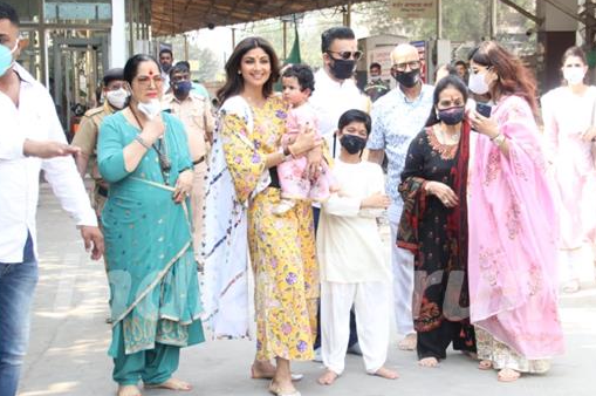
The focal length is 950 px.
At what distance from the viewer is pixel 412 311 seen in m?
5.26

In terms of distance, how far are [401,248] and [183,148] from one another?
1.44 meters

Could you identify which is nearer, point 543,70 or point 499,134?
point 499,134

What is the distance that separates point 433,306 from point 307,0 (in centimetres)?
2263

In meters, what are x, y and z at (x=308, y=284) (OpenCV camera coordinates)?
(0.05, 0.42, 4.69)

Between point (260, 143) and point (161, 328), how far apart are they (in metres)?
1.00

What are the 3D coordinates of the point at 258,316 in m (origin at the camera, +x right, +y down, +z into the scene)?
(-0.19, 0.57, 4.56)

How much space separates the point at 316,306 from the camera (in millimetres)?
4813

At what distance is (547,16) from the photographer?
19.1m

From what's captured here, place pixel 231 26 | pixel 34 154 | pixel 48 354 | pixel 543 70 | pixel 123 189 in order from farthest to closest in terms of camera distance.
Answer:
pixel 231 26, pixel 543 70, pixel 48 354, pixel 123 189, pixel 34 154

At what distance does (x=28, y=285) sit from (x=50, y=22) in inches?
473

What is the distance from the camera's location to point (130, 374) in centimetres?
458

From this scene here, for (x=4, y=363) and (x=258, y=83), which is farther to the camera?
(x=258, y=83)

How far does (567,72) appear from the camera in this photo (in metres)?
7.02

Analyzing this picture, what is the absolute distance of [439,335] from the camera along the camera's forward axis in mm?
5115

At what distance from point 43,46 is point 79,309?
9267mm

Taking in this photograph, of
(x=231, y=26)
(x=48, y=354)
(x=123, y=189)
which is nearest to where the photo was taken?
(x=123, y=189)

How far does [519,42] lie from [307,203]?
2418cm

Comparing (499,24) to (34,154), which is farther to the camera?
(499,24)

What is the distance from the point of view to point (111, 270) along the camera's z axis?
4.52 metres

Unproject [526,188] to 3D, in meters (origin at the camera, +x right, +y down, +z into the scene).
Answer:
(1.17, -0.05, 4.85)

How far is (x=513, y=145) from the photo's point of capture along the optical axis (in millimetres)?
4819

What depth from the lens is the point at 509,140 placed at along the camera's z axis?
4835mm
